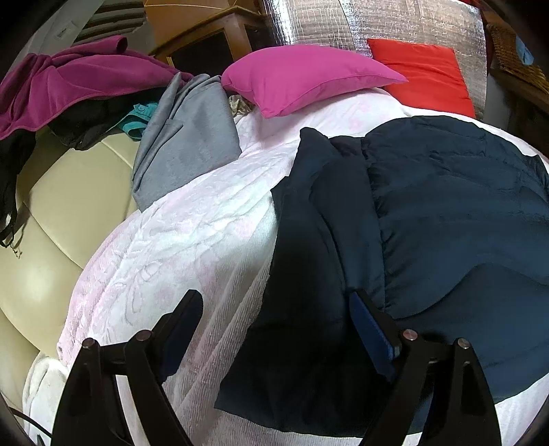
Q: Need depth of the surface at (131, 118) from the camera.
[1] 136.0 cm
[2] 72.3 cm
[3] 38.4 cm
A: 3
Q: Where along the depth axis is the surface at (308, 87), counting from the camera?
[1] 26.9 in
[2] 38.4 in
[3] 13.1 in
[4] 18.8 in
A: 3
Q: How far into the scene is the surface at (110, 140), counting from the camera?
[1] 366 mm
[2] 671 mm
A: 1
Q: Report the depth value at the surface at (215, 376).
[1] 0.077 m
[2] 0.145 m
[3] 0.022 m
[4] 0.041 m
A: 2
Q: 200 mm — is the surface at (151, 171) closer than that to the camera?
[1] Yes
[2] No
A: 2
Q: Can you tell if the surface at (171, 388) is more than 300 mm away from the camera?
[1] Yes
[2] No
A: 2
